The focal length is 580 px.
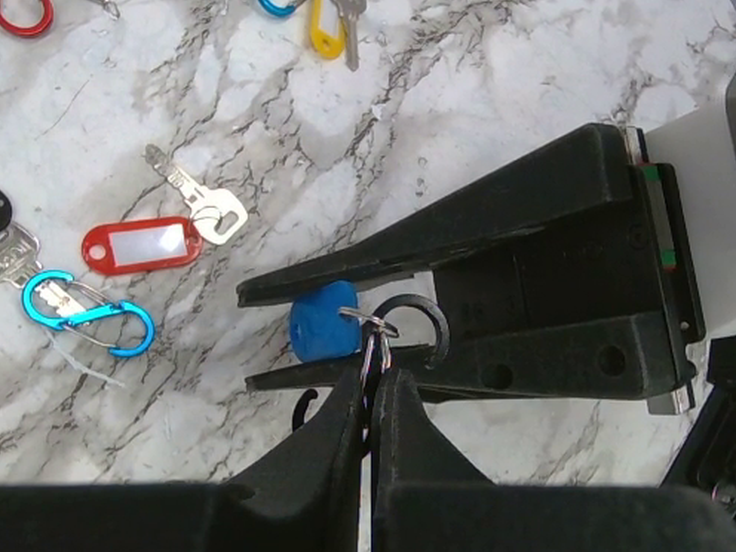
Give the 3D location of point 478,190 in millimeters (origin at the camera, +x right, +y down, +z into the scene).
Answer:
(32, -25, 170)

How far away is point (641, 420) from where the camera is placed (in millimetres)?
380

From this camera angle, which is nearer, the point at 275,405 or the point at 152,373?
the point at 152,373

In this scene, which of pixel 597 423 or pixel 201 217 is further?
pixel 597 423

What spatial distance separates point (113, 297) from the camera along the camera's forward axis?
25.2 cm

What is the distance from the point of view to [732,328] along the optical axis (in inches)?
5.75

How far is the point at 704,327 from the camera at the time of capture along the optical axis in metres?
0.148

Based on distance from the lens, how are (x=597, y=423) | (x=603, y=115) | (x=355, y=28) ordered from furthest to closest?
(x=603, y=115) → (x=597, y=423) → (x=355, y=28)

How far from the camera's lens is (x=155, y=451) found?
0.817ft

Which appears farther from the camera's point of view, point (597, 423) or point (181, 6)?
point (597, 423)

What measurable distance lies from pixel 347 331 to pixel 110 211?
14.2 cm

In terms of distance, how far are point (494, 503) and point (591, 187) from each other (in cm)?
12.9

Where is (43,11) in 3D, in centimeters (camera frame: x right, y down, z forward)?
(-13.4, -10.9, 25.4)

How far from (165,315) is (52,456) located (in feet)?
0.232

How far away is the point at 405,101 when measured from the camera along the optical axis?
0.333 meters

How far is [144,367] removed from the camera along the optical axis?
0.829 feet

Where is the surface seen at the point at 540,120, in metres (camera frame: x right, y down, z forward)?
(0.113, -0.101, 0.378)

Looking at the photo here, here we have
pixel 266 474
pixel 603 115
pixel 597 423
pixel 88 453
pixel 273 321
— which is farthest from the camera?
pixel 603 115

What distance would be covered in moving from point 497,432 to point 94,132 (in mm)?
254

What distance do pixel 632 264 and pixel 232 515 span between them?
5.51 inches

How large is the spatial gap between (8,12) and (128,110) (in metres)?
0.056

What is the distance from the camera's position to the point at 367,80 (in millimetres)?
324

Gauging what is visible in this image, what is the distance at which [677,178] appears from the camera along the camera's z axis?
151 mm
